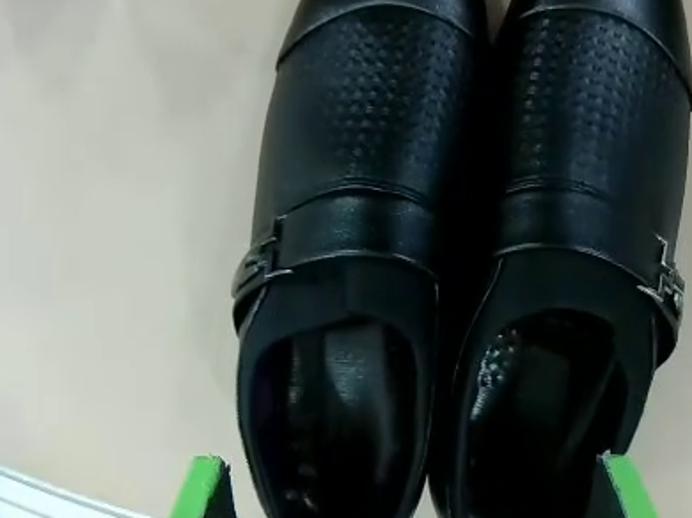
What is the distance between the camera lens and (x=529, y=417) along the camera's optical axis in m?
0.190

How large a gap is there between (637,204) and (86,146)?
0.246m

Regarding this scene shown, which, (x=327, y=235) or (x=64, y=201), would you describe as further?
(x=64, y=201)

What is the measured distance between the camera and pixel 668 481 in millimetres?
272

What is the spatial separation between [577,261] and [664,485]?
17.2cm

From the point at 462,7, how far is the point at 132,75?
158 mm

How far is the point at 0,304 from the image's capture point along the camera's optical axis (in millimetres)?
318

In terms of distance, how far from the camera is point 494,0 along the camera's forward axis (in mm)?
252

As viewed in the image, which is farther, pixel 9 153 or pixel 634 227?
pixel 9 153

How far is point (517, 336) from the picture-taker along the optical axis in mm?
184

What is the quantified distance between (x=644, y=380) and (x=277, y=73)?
0.177 meters

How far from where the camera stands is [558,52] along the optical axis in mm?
201

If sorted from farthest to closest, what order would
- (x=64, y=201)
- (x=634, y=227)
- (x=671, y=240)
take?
1. (x=64, y=201)
2. (x=671, y=240)
3. (x=634, y=227)

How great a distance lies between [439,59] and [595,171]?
65mm

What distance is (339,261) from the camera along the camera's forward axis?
0.190 metres

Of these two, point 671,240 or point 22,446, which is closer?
point 671,240

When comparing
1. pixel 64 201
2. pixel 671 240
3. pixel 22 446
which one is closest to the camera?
pixel 671 240

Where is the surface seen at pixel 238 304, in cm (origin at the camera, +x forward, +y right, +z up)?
(21.8, -3.7, -1.5)

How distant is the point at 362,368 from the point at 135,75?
182mm

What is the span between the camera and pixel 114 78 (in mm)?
286

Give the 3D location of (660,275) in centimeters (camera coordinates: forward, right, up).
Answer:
(18.5, 9.9, -0.4)

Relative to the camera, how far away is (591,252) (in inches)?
6.90

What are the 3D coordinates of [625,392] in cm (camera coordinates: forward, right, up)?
(18.7, 8.8, -4.2)
